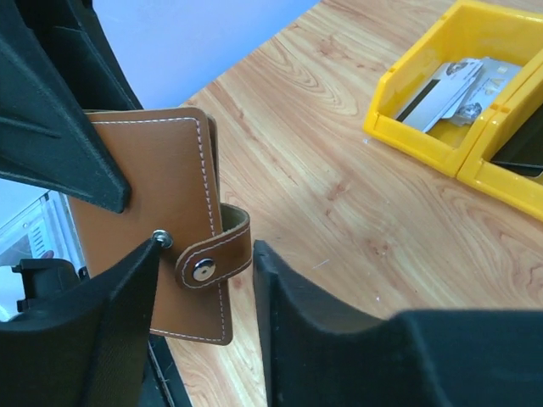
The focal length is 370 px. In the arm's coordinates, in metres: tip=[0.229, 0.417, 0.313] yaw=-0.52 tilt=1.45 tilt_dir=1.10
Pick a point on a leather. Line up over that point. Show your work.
Leather: pixel (160, 142)
Spot straight below the gripper: (206, 249)
Error right in the picture ≈ 0.000 m
Error up in the picture ≈ 0.024 m
Picture right, in the arm's axes = (cos(yaw), sin(yaw)) = (cos(-0.52), sin(-0.52)) = (0.868, -0.497)
Picture up, in the arm's axes = (-sin(yaw), cos(yaw)) = (0.497, 0.868)
Move = error right · picture right + error up · picture up = 0.000 · (0.868, -0.497) + 0.024 · (0.497, 0.868) = (0.012, 0.021) m
Goal = tip + move = (0.229, 0.417) + (0.012, 0.021) = (0.241, 0.438) m
Length of the move = √(0.012² + 0.021²) = 0.024 m
Lined up before the move (within 0.02 m)? 0.024 ≥ 0.02, so no
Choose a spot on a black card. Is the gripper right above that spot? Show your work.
Black card: pixel (538, 143)
Spot straight below the gripper: (206, 249)
Error right in the picture ≈ 0.248 m
Error up in the picture ≈ 0.182 m
Picture right, in the arm's axes = (cos(yaw), sin(yaw)) = (cos(-0.52), sin(-0.52)) = (0.868, -0.497)
Picture up, in the arm's axes = (-sin(yaw), cos(yaw)) = (0.497, 0.868)
Move = error right · picture right + error up · picture up = 0.248 · (0.868, -0.497) + 0.182 · (0.497, 0.868) = (0.306, 0.035) m
Goal = tip + move = (0.229, 0.417) + (0.306, 0.035) = (0.535, 0.452) m
Length of the move = √(0.306² + 0.035²) = 0.308 m
Lined up (within 0.02 m)? 0.308 ≥ 0.02, so no
